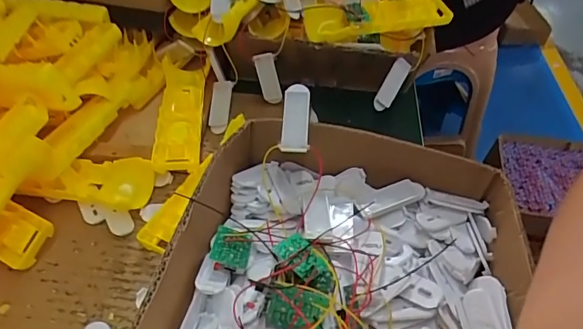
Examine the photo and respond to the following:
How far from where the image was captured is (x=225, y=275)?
308mm

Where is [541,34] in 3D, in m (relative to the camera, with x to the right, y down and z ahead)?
(1.148, -0.596, 2.074)

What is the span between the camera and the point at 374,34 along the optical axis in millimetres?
499

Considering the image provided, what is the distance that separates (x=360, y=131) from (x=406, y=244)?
94 millimetres

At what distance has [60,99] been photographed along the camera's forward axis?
381mm

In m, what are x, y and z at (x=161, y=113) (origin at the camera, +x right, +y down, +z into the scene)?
(-0.129, -0.050, 0.449)

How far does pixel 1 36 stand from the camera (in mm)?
400

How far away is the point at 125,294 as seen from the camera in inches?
13.95

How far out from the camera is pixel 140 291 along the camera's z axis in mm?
352

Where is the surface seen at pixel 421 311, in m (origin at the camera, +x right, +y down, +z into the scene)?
(0.087, 0.099, 0.303)

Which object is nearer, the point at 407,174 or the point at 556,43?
the point at 407,174

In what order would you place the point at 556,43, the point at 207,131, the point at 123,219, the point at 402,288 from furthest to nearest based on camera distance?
the point at 556,43, the point at 207,131, the point at 123,219, the point at 402,288

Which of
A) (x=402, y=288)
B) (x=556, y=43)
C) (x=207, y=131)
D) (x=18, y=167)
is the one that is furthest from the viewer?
(x=556, y=43)

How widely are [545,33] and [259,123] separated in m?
2.166

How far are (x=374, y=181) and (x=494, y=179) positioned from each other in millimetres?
92

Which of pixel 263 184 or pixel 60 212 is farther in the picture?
pixel 60 212

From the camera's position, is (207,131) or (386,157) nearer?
(386,157)

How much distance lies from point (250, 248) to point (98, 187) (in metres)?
0.183

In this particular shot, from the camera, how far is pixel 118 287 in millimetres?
358

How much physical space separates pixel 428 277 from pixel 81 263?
0.274 m

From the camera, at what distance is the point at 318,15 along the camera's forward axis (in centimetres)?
48.0

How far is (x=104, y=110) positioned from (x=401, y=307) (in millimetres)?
339

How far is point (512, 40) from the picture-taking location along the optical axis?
199.7 centimetres
